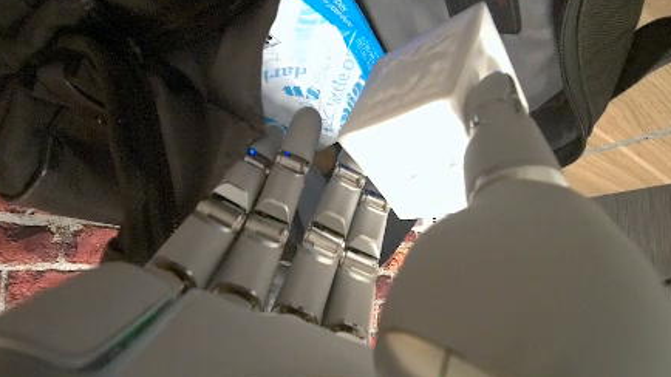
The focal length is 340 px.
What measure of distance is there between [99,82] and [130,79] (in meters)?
0.01

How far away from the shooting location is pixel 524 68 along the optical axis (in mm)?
227

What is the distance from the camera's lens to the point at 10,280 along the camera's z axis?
496mm

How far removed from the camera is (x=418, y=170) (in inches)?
4.94

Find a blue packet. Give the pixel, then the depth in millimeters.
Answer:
(319, 11), 223 millimeters

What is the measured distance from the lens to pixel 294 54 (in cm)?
25.6

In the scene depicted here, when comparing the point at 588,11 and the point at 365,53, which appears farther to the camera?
the point at 365,53

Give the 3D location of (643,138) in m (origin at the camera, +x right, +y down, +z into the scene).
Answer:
(0.407, -0.059, 0.463)

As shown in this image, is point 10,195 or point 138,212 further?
point 10,195

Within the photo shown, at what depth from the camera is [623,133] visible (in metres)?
0.46

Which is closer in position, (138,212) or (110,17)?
(138,212)

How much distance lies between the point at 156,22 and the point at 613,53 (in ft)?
0.77

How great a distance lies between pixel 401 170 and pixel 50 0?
0.17m

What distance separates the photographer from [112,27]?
0.17m

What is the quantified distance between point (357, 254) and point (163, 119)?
0.360 ft

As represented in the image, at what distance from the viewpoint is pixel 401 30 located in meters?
0.26

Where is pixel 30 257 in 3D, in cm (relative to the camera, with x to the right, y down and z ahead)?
(-46.3, 9.8, 51.4)

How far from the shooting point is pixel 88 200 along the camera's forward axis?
0.801ft
